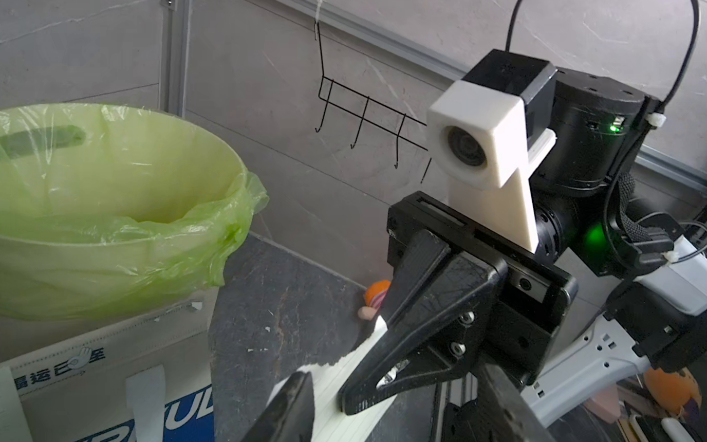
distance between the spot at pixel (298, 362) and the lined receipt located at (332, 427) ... 19.8 inches
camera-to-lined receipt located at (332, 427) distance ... 5.8 inches
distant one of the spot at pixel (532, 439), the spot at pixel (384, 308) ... The spot at pixel (384, 308)
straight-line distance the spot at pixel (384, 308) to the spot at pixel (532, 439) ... 3.5 inches
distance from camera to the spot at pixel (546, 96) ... 4.9 inches
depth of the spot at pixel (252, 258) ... 30.6 inches
